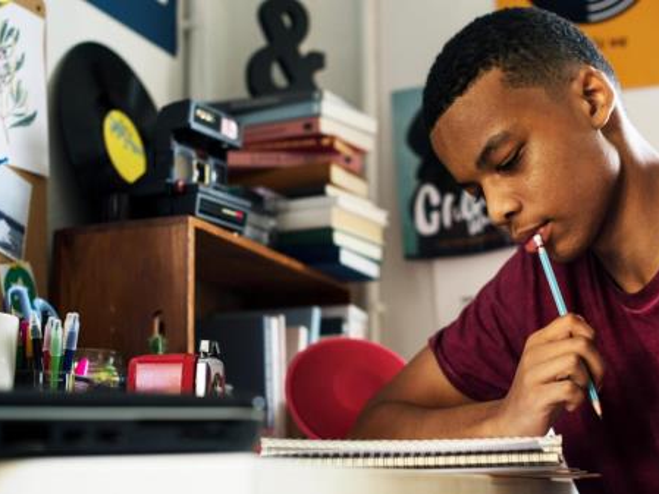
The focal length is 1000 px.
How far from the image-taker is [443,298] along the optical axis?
206 centimetres

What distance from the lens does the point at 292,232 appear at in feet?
5.98

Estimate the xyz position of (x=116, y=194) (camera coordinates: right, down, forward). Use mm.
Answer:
(-333, -83, 1575)

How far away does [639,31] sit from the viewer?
6.47ft

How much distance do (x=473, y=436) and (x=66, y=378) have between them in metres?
0.46

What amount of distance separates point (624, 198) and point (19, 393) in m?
0.88

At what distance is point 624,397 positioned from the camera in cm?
113

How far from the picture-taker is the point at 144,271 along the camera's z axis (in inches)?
57.4

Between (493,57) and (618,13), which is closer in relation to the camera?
(493,57)

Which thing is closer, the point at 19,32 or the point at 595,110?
the point at 595,110

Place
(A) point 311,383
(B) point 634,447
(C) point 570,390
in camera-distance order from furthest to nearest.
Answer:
(A) point 311,383 > (B) point 634,447 > (C) point 570,390

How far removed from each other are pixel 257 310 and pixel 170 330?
0.60 metres

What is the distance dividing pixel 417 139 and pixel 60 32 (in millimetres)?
796

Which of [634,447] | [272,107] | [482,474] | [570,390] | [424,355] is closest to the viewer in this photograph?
[482,474]

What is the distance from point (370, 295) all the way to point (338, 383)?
1.69ft

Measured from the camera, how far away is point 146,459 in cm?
40

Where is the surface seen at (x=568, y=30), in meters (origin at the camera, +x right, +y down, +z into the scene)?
(0.28, -0.26, 1.17)

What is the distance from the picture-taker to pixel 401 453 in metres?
0.81

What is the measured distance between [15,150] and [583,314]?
83 cm

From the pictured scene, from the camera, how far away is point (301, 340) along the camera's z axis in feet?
5.82

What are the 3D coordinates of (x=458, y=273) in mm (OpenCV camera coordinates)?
(266, 54, 2049)

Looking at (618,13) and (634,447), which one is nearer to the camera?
(634,447)

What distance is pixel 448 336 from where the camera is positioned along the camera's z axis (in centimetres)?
132
